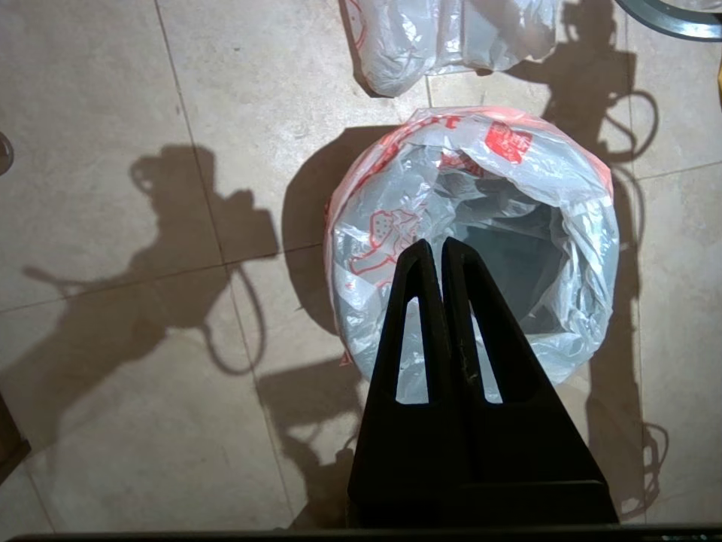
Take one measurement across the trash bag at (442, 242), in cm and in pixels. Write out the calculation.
Real size ≈ 24.7 cm
Opposite edges: (325, 238), (618, 249)
Size in pixels = √((618 - 325)² + (249 - 238)²) = 293 px
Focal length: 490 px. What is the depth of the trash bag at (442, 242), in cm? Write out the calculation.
Distance from the camera = focal length · real size / size in pixels = 490 · 24.7 / 293 = 41.3 cm
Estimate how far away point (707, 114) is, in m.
0.718
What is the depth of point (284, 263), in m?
0.666
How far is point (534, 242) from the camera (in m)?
0.487
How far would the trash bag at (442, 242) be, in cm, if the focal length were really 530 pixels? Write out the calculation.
Distance from the camera = focal length · real size / size in pixels = 530 · 24.7 / 293 = 44.7 cm
